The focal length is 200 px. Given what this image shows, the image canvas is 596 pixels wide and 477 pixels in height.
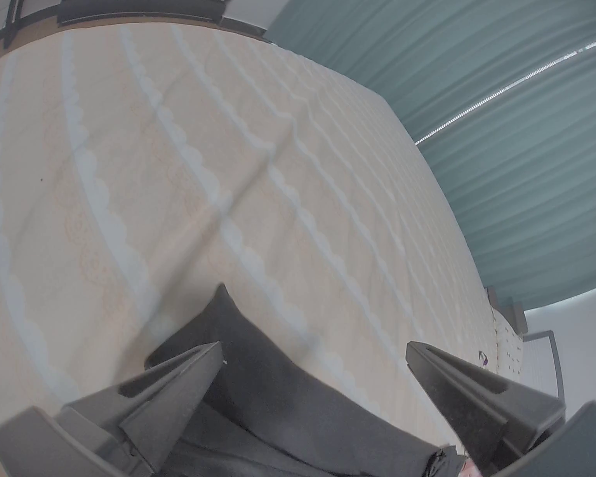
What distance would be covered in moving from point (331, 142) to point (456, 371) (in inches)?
12.75

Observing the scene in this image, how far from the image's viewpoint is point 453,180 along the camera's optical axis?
1.138 m

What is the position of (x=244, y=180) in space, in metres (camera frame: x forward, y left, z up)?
(0.174, 0.047, 0.052)

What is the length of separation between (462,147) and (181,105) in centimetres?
152.8

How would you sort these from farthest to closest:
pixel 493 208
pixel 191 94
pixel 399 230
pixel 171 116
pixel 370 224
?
pixel 493 208 > pixel 399 230 > pixel 370 224 > pixel 191 94 > pixel 171 116

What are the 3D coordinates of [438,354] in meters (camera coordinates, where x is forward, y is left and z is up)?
(0.065, -0.058, -0.048)

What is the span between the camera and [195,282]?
0.122m

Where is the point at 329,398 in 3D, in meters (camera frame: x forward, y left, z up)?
(0.139, -0.025, -0.134)

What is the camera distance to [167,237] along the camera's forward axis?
120 millimetres

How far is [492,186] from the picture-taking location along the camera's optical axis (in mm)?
979

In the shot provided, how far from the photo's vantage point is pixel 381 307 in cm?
22.5

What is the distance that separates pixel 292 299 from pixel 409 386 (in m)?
0.220

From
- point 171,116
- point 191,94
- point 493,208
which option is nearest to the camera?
point 171,116

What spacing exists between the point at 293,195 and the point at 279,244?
0.194ft

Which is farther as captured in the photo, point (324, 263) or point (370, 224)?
point (370, 224)

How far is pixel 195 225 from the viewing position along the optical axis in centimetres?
13.5

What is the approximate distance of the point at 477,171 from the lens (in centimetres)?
100.8

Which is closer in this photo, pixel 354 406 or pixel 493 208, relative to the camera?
pixel 354 406

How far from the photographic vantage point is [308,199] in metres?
0.216

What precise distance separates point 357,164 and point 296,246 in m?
0.226

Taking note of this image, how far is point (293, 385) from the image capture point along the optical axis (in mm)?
127

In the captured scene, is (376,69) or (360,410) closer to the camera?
(360,410)

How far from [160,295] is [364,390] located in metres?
0.199
